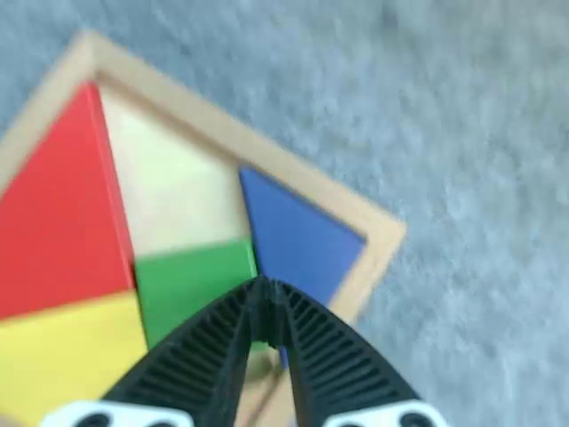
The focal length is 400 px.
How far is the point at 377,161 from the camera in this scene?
13.8 centimetres

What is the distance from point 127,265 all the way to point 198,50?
7.4cm

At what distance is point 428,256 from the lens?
13.8 centimetres

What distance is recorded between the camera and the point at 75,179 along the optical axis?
11.9 centimetres

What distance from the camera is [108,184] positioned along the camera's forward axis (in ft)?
0.393

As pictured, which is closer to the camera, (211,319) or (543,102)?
(211,319)

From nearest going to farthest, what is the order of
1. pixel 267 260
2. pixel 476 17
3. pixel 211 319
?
pixel 211 319
pixel 267 260
pixel 476 17

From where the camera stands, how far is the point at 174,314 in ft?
0.393

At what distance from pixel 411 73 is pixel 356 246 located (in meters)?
0.065

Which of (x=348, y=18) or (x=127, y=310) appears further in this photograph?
(x=348, y=18)

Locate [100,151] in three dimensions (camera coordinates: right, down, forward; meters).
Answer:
(-0.058, -0.019, 0.120)

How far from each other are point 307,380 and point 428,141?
0.092 m

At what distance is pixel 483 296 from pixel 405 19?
0.330 ft

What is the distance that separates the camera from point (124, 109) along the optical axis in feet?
0.422

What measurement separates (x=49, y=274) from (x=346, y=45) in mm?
119

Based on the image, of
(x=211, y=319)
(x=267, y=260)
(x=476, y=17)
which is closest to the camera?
(x=211, y=319)

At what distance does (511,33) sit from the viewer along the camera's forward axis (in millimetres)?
145

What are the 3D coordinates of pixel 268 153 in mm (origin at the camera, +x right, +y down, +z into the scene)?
(-8, -19, 127)

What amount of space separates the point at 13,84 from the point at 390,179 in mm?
127

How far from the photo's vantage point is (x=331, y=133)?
0.137 metres

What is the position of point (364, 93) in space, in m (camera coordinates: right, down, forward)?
(0.024, -0.041, 0.139)

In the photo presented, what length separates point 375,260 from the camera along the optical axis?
0.128 meters

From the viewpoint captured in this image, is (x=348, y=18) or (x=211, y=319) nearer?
(x=211, y=319)
